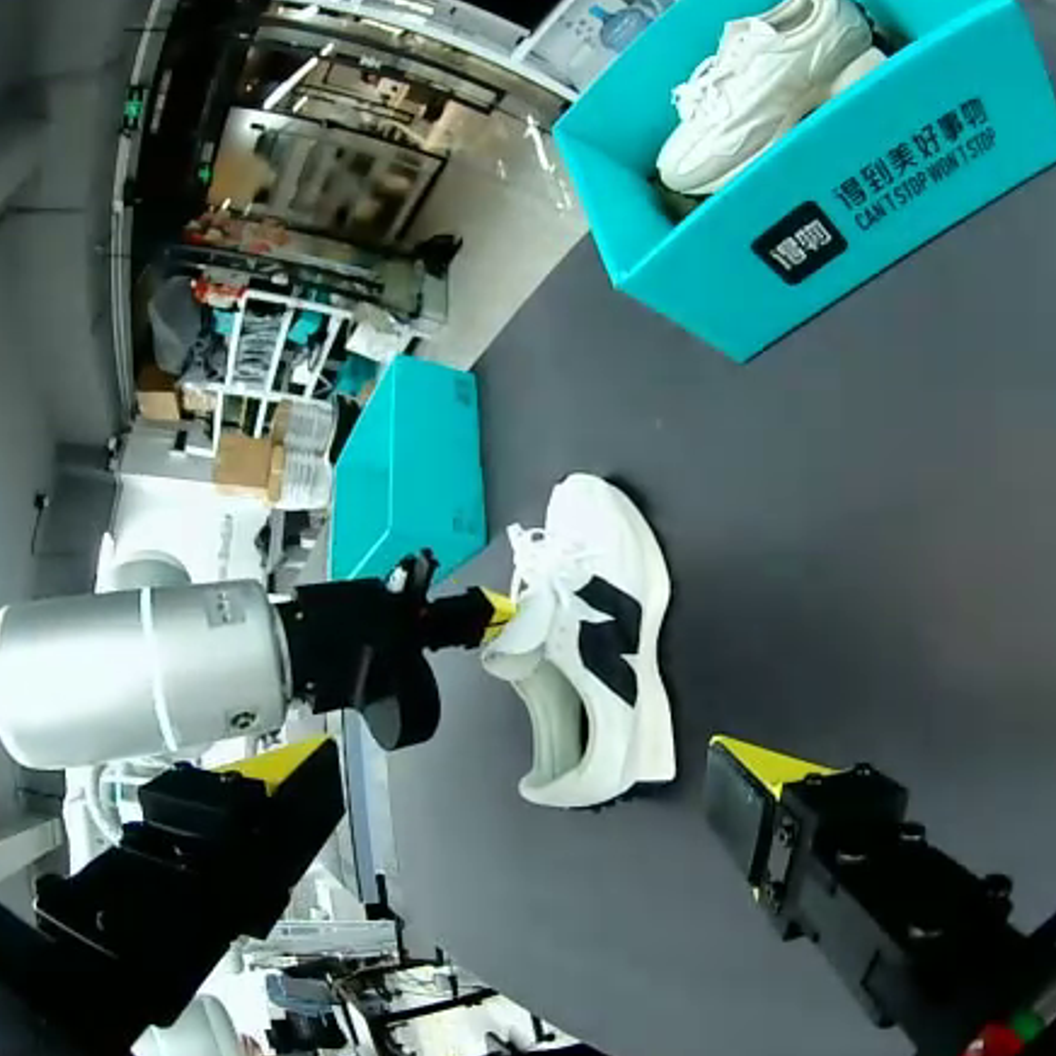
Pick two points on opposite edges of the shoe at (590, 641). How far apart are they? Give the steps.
Physical size ≈ 13.5 cm
Opposite edges: (492, 644), (657, 639)
Apparent size = √((657 - 492)² + (644 - 639)²) = 165 px
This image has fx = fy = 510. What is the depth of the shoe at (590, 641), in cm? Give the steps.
Distance from the camera = focal length · physical size / apparent size = 510 · 13.5 / 165 = 41.7 cm
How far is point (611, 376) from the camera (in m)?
0.501
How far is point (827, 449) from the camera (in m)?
0.299
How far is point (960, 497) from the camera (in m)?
0.217
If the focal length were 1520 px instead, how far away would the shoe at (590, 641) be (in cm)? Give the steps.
Distance from the camera = focal length · physical size / apparent size = 1520 · 13.5 / 165 = 124.4 cm
